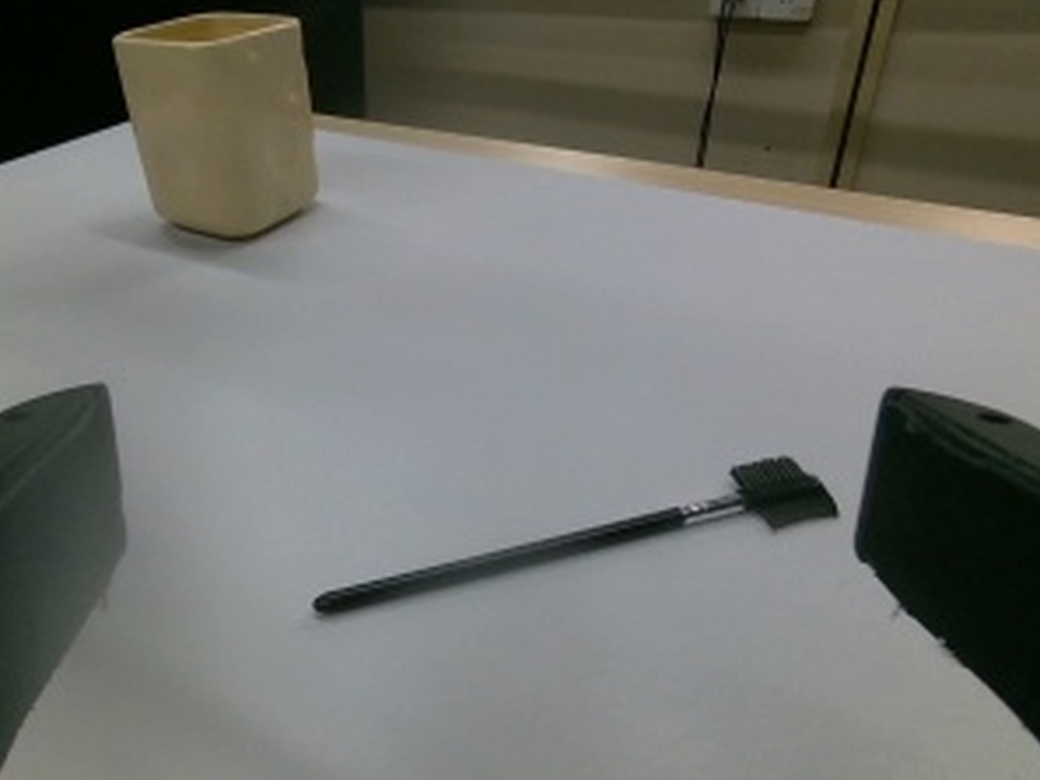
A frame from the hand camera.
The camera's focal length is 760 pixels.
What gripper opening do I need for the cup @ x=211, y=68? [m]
0.098
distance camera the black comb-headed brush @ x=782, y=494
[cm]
23.9
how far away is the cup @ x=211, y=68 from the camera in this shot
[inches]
15.1
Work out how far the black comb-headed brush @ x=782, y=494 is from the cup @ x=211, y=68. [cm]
32.5
